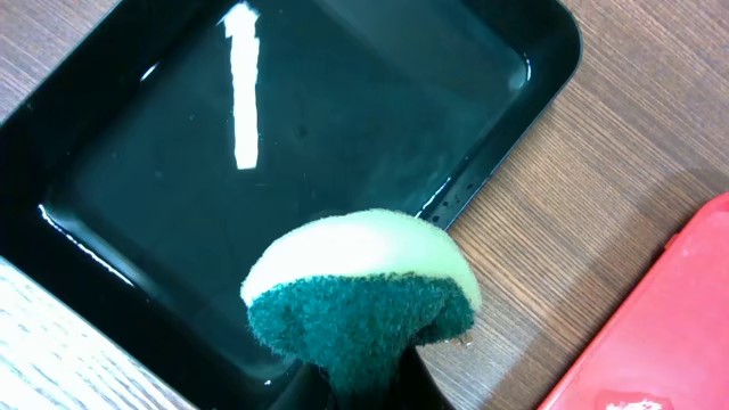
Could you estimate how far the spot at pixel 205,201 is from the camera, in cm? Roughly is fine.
21 cm
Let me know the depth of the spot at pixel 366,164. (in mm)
218 mm
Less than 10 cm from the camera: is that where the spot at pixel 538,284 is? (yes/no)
no
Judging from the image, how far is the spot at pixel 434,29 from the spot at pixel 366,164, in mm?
93 mm
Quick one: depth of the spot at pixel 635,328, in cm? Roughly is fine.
23 cm
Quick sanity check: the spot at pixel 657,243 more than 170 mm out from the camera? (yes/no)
yes
